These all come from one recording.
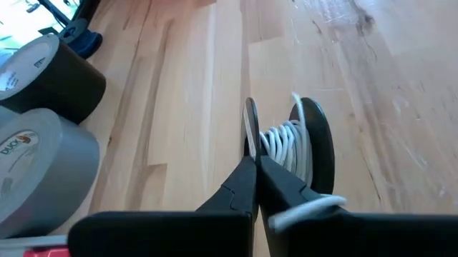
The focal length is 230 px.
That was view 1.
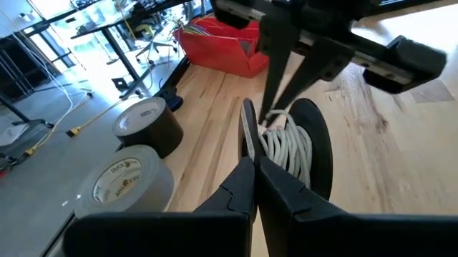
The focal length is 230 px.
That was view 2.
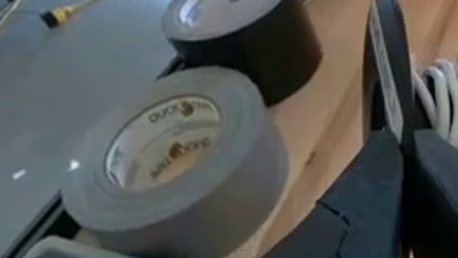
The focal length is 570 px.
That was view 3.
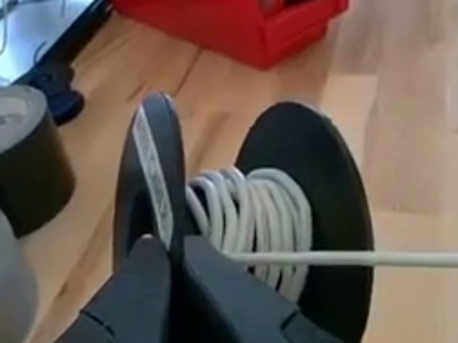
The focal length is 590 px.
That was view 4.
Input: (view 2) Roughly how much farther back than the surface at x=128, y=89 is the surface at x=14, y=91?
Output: The surface at x=14, y=91 is more remote from the camera than the surface at x=128, y=89 by 22.7 inches.
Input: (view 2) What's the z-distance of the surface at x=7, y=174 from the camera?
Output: The camera is separated from the surface at x=7, y=174 by 88.9 inches.
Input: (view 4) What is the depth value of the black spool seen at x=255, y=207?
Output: The black spool seen at x=255, y=207 lies at roughly 5.2 inches from the camera.
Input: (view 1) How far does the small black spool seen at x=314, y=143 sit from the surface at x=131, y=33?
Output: From the surface at x=131, y=33 to the small black spool seen at x=314, y=143 it is 14.7 inches.
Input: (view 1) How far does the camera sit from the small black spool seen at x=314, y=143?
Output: The small black spool seen at x=314, y=143 has a depth from the camera of 4.9 inches.
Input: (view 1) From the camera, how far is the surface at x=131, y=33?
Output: The z-distance from the camera to the surface at x=131, y=33 is 15.0 inches.
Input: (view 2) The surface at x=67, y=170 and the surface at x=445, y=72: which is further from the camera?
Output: Ranking the surface at x=67, y=170 and the surface at x=445, y=72 by depth, the farther comes out as the surface at x=67, y=170.
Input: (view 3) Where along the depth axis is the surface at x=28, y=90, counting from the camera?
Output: The distance between the lens and the surface at x=28, y=90 is 95.2 inches.
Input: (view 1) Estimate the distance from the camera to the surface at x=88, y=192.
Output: Relative to the camera, the surface at x=88, y=192 sits at a depth of 9.7 inches.
